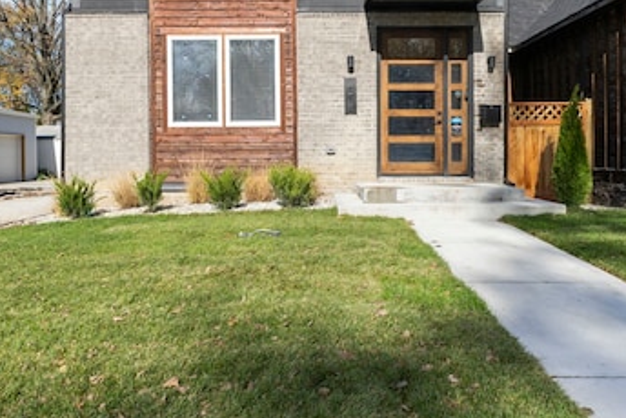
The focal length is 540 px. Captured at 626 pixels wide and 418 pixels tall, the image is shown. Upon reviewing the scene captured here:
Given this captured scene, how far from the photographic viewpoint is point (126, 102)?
10.2 meters

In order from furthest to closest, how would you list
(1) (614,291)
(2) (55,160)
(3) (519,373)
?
(2) (55,160) → (1) (614,291) → (3) (519,373)

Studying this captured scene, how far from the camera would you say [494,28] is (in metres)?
9.89

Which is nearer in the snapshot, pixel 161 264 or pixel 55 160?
pixel 161 264

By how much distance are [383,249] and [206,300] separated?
221 cm

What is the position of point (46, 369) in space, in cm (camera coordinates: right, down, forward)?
(-136, 81, 287)

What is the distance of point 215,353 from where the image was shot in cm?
304

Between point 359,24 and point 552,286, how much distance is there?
689cm

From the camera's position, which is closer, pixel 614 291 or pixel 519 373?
pixel 519 373

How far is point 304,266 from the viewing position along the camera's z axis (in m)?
4.90

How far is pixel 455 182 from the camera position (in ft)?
32.3

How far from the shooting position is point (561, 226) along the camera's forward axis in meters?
7.30

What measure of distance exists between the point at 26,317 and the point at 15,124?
20727 millimetres

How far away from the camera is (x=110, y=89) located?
401 inches

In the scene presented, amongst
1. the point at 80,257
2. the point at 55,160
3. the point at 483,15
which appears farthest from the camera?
the point at 55,160

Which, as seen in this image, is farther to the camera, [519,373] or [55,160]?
[55,160]

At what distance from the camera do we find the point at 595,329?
11.6 feet

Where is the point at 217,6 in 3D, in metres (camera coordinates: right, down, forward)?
(-1.82, -3.87, 10.01)

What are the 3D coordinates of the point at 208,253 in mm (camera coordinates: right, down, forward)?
(-1040, 424, 5480)

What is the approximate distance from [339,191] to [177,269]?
5.83 metres

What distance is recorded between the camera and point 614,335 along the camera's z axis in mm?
3444

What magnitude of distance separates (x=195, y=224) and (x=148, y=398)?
484 centimetres

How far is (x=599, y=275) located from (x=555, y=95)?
8.75m
